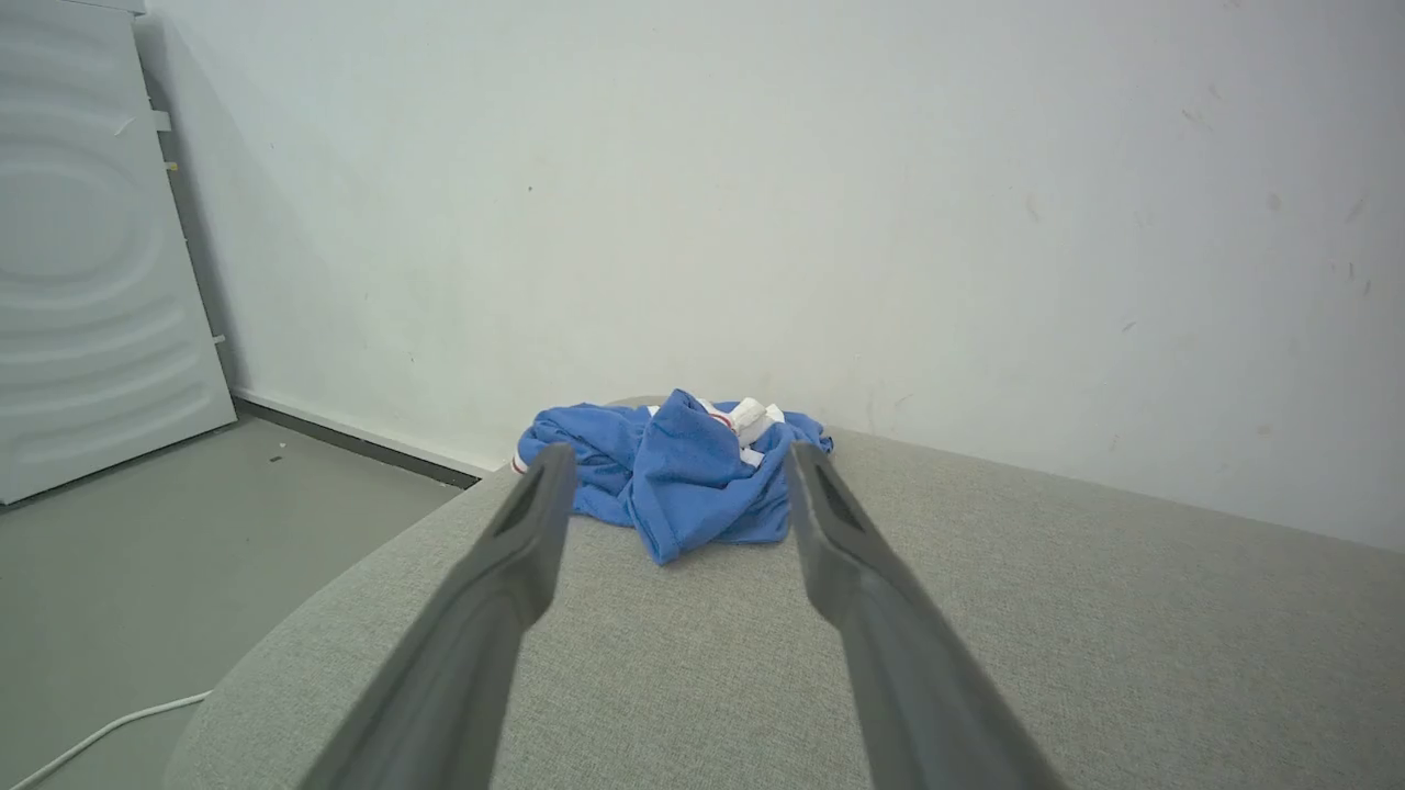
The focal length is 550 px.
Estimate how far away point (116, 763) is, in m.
0.561
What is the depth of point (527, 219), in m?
0.810
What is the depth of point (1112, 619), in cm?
29.9
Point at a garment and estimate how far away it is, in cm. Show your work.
Position in the image: (665, 478)
Edge pixels: (665, 402), (687, 550)
Span in pixels = sqrt((687 - 665)**2 + (550 - 402)**2) = 150 px
Real span ~ 10.2 cm
Distance from the camera = focal length * real span / span in pixels = 550 * 10.2 / 150 = 37.4 cm
